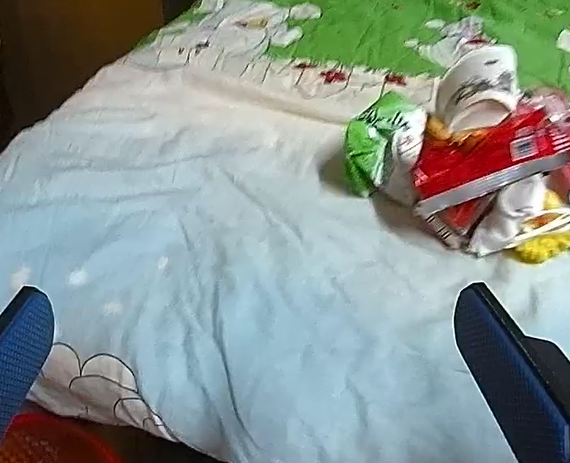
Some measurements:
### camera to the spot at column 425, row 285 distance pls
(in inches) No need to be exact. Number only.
13

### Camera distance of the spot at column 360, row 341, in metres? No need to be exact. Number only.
0.30

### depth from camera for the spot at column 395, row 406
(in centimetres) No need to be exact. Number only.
27

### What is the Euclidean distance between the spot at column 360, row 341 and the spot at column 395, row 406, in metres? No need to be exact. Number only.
0.05

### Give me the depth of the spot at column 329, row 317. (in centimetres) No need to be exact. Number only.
31

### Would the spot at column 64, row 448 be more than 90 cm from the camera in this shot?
nope

